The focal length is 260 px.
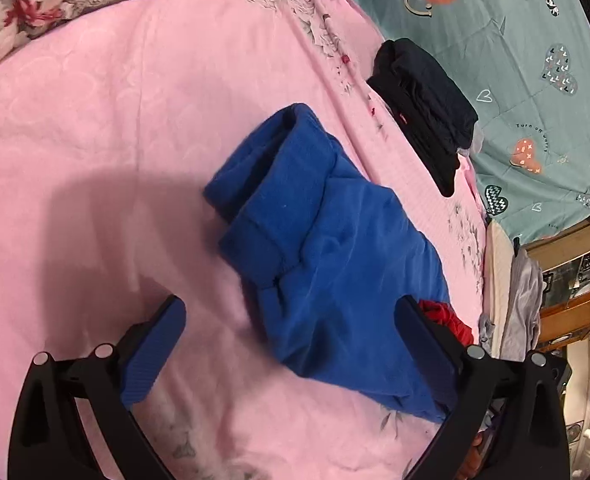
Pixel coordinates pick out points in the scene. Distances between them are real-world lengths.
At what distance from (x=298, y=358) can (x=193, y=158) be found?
0.128m

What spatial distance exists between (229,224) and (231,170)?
3.1 centimetres

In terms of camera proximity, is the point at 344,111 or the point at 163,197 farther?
the point at 344,111

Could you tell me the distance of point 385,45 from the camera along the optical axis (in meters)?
0.402

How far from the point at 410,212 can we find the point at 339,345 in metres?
0.248

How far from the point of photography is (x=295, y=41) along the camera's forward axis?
24.5 centimetres

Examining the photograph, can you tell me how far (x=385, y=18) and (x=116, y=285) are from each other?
2.241 feet

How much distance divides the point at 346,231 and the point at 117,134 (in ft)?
0.441

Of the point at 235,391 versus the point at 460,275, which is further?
the point at 460,275

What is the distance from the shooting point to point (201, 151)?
0.476 ft

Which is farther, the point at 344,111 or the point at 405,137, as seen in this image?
the point at 405,137

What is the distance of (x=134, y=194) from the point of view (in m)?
0.111

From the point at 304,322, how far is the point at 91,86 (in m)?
0.183

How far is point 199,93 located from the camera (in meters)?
0.151

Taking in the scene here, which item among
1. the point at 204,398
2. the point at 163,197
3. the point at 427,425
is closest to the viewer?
the point at 204,398

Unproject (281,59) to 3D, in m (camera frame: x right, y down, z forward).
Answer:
(-0.013, -0.184, 0.221)

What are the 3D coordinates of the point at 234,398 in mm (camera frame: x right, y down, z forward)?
(-30, 80, 111)

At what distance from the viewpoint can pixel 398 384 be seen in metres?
0.160

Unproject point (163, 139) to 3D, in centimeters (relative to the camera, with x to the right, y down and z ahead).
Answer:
(-7.6, -5.8, 12.9)

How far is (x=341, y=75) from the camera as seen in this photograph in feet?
0.958

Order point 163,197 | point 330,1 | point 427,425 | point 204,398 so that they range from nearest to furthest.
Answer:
point 204,398 < point 163,197 < point 427,425 < point 330,1

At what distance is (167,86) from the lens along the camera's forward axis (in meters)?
0.135

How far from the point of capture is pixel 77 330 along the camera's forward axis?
74 millimetres
